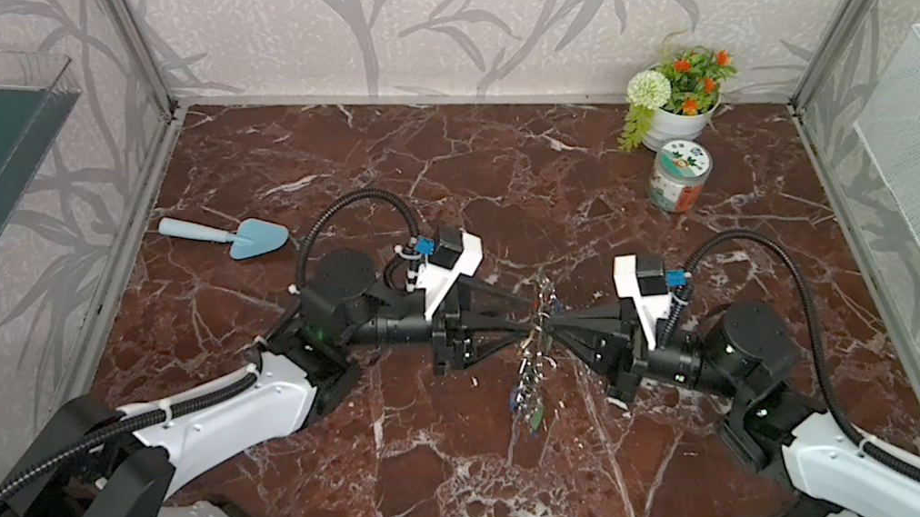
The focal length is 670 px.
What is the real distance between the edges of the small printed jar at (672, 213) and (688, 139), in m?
0.121
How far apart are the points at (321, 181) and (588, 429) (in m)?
0.570
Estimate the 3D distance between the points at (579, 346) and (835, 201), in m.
0.702
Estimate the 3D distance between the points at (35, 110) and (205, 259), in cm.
37.9
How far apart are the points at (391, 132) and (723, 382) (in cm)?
71.3
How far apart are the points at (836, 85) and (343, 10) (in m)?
0.883
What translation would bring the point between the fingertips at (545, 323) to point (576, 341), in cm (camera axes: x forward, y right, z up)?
-0.1, 3.3, -1.9
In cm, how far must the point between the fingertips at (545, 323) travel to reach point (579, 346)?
4.3
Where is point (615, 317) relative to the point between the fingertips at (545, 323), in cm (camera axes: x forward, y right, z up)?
-2.2, 6.9, 1.1
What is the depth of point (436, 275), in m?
0.663
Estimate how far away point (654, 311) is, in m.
0.660
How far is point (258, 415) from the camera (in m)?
0.559
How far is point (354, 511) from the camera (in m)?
0.801
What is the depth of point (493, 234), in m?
1.061
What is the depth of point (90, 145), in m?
1.053
